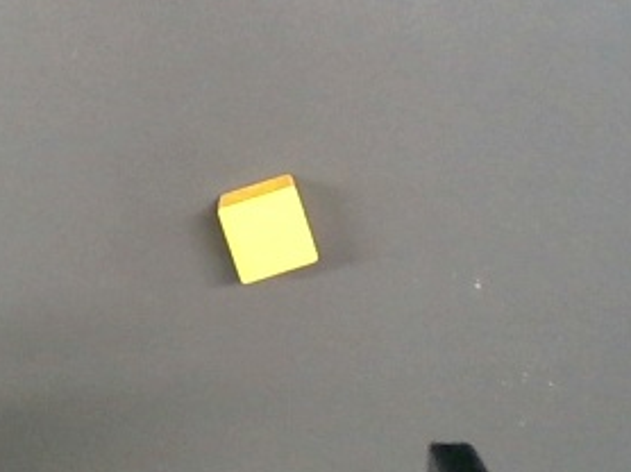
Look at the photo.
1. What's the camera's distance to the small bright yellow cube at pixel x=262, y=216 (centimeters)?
Somewhere near 54.1 cm.
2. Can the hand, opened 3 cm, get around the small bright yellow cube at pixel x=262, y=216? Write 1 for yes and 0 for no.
0
